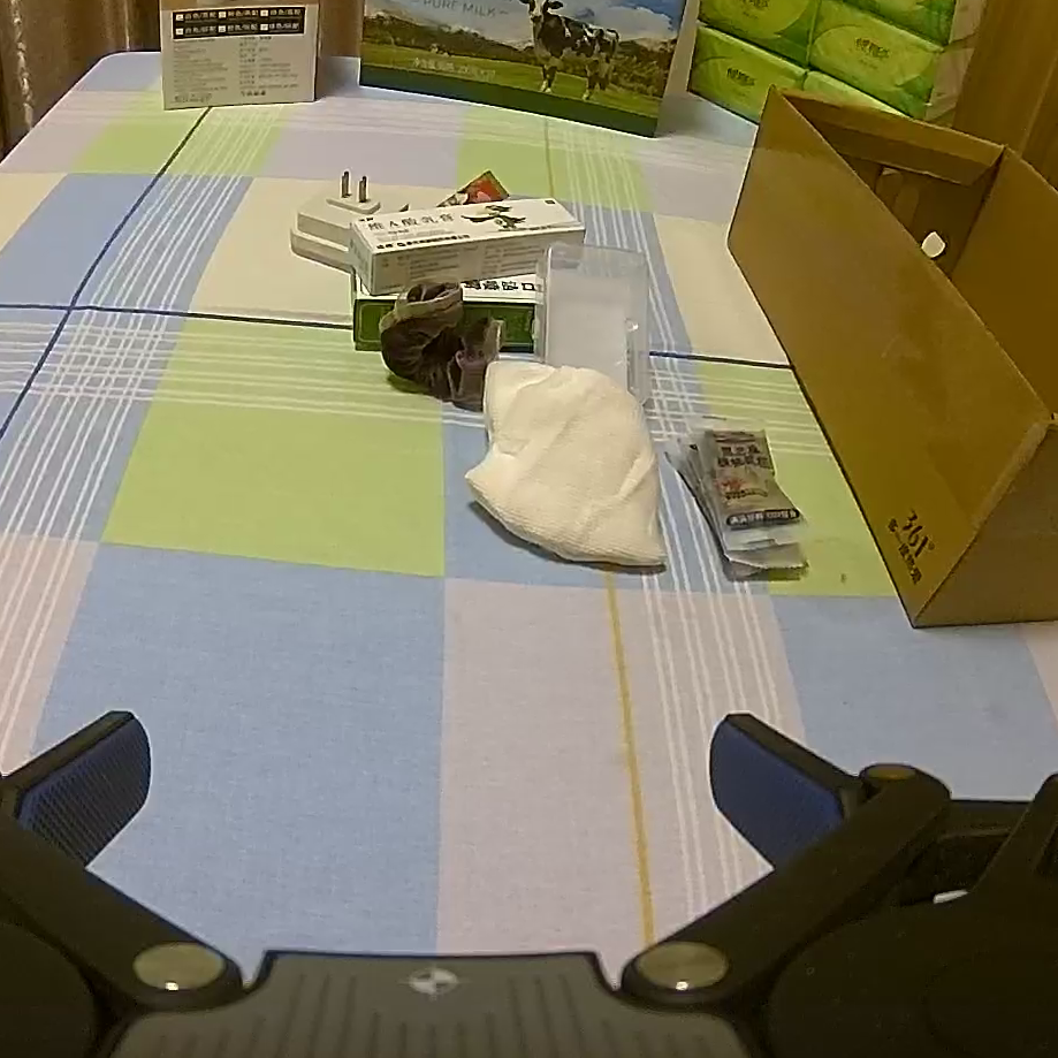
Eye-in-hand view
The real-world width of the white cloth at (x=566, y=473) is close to 7.3 centimeters.
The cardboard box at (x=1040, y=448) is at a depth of 26.9 centimeters.
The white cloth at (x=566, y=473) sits 35.9 centimeters from the camera.
